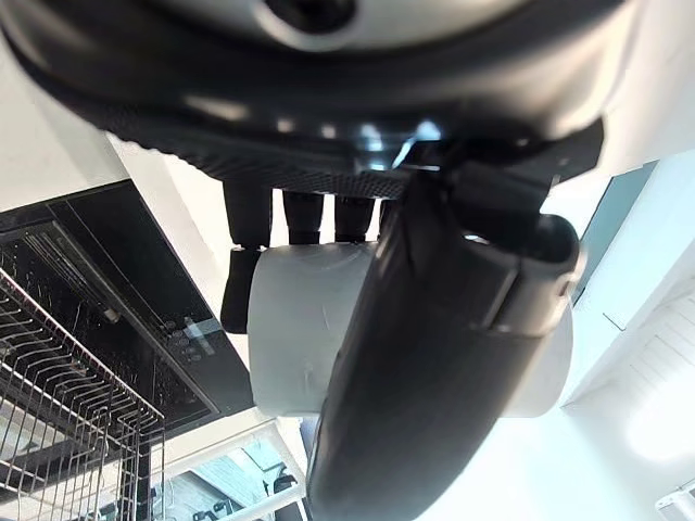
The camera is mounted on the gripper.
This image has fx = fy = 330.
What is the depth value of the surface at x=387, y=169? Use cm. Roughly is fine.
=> 6 cm
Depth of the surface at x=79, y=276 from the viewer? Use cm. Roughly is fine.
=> 47 cm
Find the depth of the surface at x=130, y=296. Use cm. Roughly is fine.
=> 52 cm
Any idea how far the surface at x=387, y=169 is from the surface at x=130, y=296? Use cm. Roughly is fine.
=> 59 cm
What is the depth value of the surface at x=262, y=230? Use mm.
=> 133 mm
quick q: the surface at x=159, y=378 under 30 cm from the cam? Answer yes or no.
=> no
